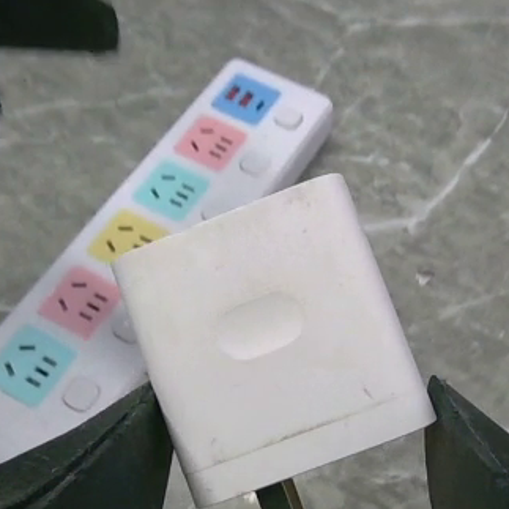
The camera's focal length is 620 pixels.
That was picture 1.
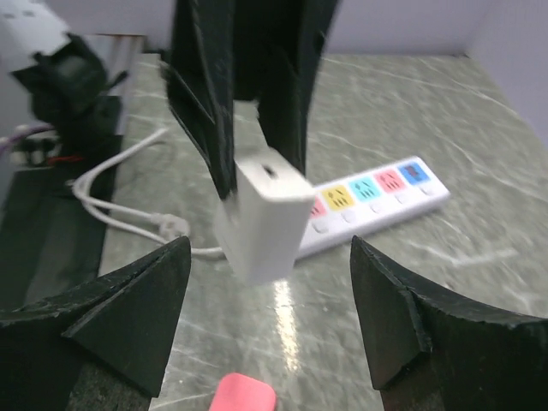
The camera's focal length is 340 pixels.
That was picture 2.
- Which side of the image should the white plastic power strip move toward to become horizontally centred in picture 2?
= left
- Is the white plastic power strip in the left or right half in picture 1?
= left
